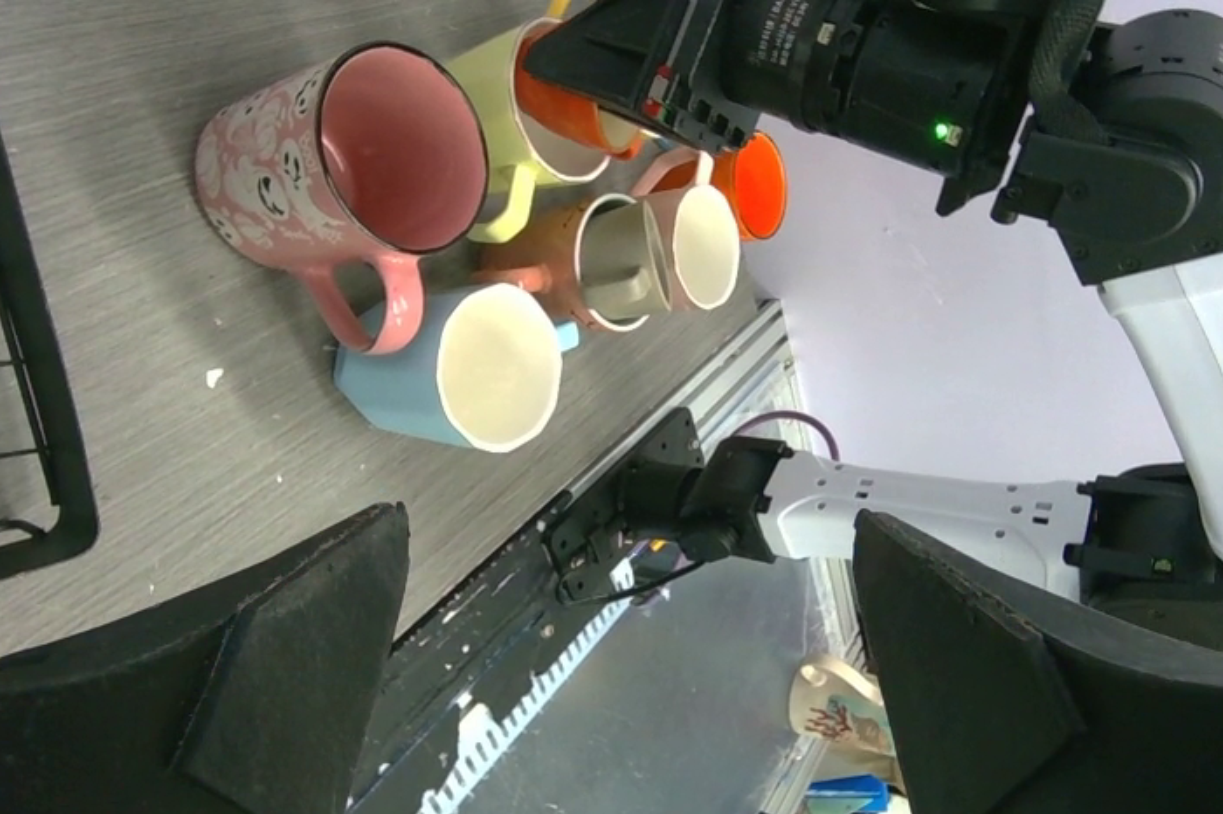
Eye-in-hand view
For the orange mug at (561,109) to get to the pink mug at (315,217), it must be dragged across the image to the left.
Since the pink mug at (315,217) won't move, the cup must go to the left in the image to meet it.
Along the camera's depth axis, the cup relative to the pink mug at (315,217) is farther.
